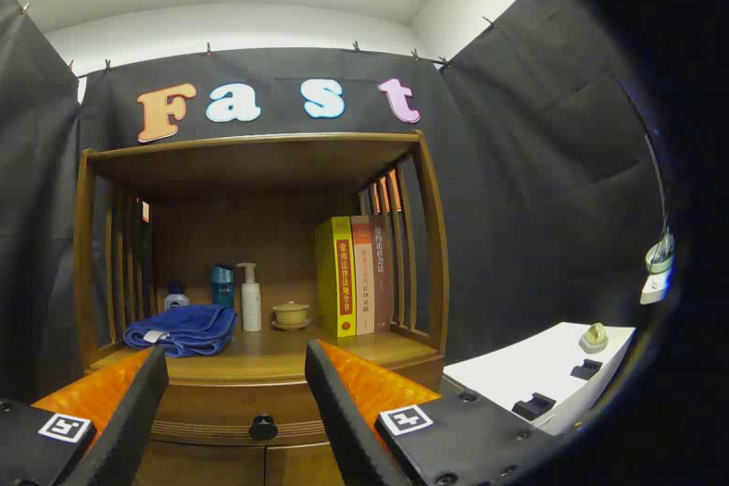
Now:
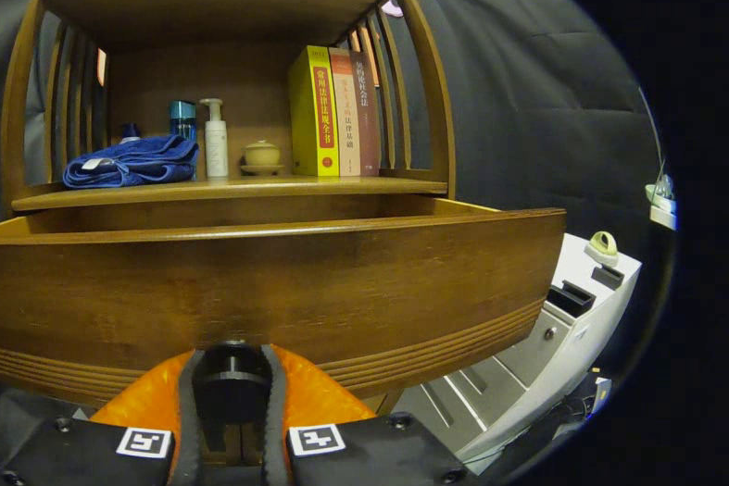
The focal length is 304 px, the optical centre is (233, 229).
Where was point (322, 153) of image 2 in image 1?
[342, 318]
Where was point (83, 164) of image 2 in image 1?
[144, 335]
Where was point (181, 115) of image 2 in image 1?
[220, 280]
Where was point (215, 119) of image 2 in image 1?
[250, 282]
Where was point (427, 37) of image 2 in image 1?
[436, 215]
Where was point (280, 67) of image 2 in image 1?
[306, 226]
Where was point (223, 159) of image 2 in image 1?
[257, 317]
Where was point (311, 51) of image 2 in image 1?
[335, 222]
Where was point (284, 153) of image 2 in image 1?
[310, 308]
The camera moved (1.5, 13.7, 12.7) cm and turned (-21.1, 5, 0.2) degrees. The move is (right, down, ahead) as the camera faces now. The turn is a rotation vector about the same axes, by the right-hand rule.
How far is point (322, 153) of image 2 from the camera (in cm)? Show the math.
In image 1: (342, 318)
Lens distortion: too large to triangulate
Depth ≈ 50.3 cm
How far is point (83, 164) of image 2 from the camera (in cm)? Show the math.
In image 1: (144, 335)
Lens distortion: too large to triangulate
Depth ≈ 41.5 cm
